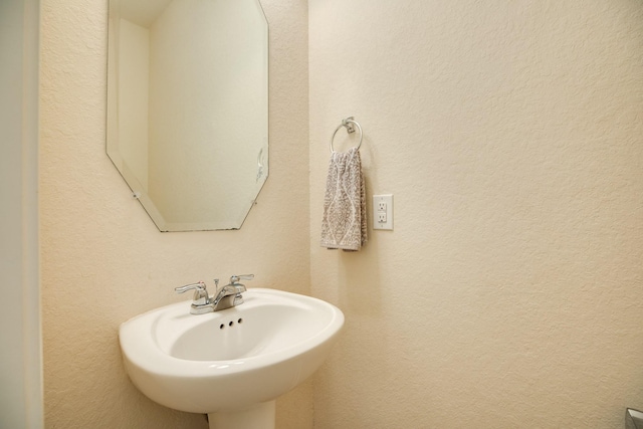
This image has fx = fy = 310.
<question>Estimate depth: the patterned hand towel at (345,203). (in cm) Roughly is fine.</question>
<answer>112 cm</answer>
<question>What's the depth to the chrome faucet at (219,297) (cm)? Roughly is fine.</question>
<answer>93 cm</answer>
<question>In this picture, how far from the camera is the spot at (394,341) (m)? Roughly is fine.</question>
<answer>1.08 m</answer>
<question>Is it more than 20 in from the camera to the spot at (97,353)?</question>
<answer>Yes</answer>
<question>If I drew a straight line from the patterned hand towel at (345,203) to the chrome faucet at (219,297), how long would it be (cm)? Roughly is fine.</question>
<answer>52 cm</answer>
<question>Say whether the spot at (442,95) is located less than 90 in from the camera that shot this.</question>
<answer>Yes</answer>
